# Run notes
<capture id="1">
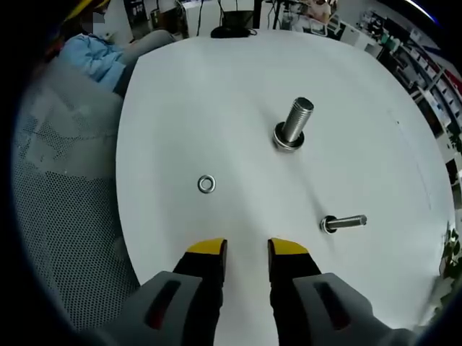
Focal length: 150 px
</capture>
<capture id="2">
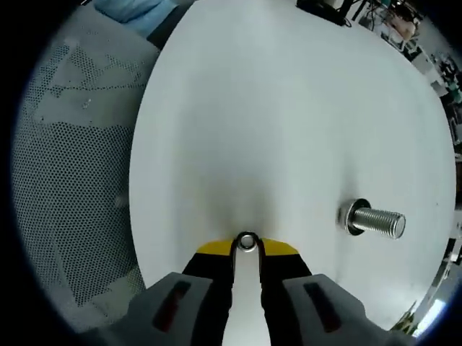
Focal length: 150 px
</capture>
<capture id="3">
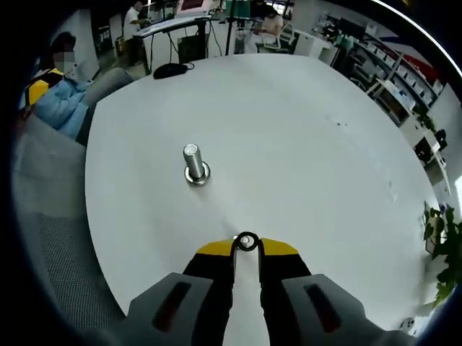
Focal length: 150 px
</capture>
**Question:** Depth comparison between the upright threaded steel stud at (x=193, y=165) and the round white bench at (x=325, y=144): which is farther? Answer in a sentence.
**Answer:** Of the two, the upright threaded steel stud at (x=193, y=165) and the round white bench at (x=325, y=144), the farther is the round white bench.

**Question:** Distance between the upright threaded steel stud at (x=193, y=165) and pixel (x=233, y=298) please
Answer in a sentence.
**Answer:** The distance separating the upright threaded steel stud at (x=193, y=165) and pixel (x=233, y=298) is roughly 175 mm.

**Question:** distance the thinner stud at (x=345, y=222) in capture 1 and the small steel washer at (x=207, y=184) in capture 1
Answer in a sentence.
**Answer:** distance from the thinner stud at (x=345, y=222) in capture 1 to the small steel washer at (x=207, y=184) in capture 1 is roughly 140 mm

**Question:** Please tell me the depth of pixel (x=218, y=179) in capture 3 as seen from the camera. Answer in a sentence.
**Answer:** Looking through the camera, pixel (x=218, y=179) in capture 3 is about 219 mm away.

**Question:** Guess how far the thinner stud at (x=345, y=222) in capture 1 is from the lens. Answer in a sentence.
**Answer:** The distance from the camera to the thinner stud at (x=345, y=222) in capture 1 is 105 mm.

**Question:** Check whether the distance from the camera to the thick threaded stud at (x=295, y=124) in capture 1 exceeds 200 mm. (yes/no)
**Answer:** No

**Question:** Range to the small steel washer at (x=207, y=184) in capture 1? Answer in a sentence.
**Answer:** From where the picture was taken, the small steel washer at (x=207, y=184) in capture 1 is about 156 mm away.

